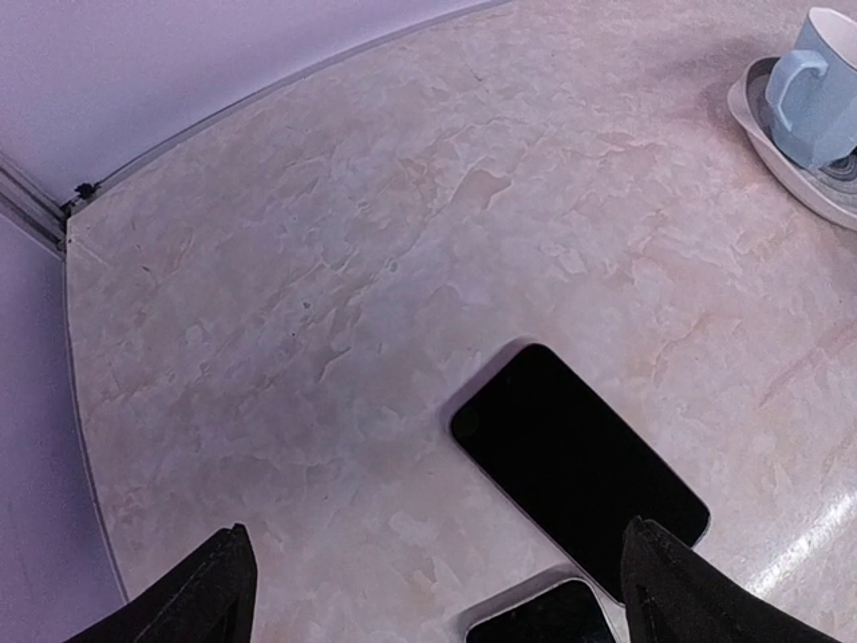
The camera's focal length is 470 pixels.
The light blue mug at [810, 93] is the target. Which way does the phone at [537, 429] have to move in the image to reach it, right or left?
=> Right
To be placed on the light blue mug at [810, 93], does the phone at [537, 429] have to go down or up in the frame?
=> Up
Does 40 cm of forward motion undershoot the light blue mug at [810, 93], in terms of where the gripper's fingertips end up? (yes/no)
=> No
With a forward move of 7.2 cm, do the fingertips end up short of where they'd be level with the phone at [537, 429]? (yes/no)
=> Yes
